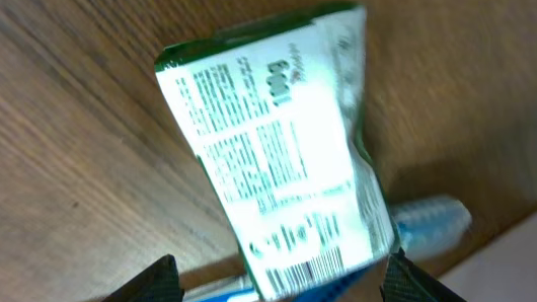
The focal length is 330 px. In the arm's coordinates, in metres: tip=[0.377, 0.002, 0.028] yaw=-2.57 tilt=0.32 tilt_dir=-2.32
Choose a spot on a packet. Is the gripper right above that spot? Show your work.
Packet: pixel (279, 146)
Where the gripper would land: (275, 259)
Error right in the image ≈ 0.002 m
Error up in the image ≈ 0.036 m
Image right, in the arm's axes = (cos(yaw), sin(yaw)) = (cos(-2.57), sin(-2.57)) = (-0.841, -0.541)
Image up, in the arm's axes = (-sin(yaw), cos(yaw)) = (0.541, -0.841)
Move = error right × image right + error up × image up = 0.002 × (-0.841, -0.541) + 0.036 × (0.541, -0.841) = (0.018, -0.031) m
Goal = tip + move = (0.377, 0.002) + (0.018, -0.031) = (0.395, -0.029) m
Distance to move = √(0.018² + (-0.031)²) = 0.036 m
Lined up (within 0.02 m)? 0.036 ≥ 0.02, so no
